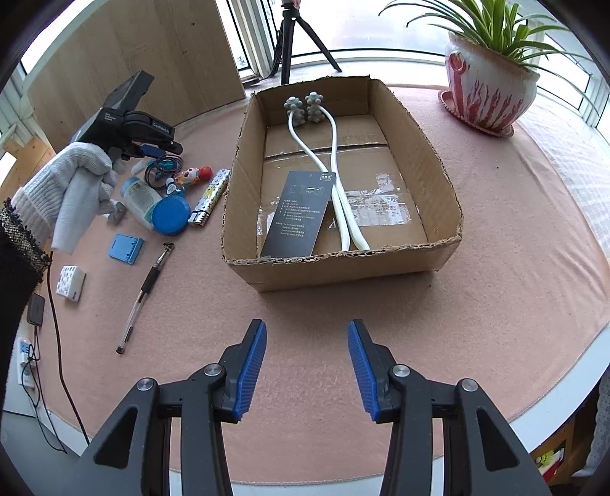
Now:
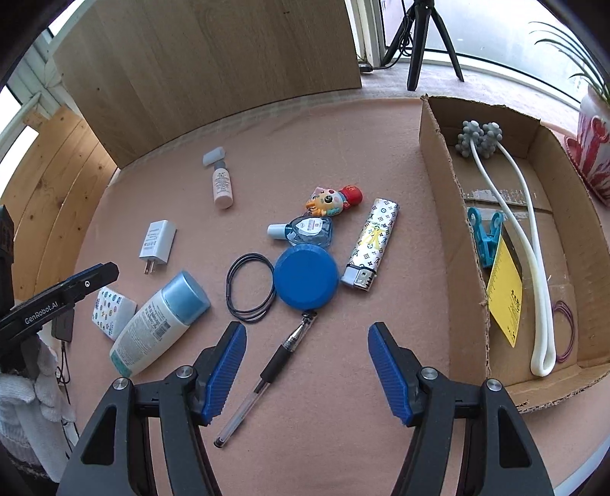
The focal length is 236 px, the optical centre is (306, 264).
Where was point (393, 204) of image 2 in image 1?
[227, 170]
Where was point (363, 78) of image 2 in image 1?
[248, 90]
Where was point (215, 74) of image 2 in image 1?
[142, 106]
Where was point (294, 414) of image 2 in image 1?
[158, 316]
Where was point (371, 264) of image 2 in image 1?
[204, 208]
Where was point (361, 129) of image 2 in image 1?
[229, 129]
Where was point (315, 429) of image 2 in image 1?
[169, 325]
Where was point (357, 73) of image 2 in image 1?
[240, 87]
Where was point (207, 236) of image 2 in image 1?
[128, 218]
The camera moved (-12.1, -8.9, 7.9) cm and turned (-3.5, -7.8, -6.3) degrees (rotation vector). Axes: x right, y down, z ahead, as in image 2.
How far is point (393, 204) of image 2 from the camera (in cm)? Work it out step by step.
Match in image 1: (227, 170)
Lens distortion: too large to triangulate
Depth by eye ≈ 18.5 cm
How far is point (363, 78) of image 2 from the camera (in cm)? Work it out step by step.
Match in image 1: (248, 90)
Lens distortion: too large to triangulate
Depth by eye ≈ 29.9 cm
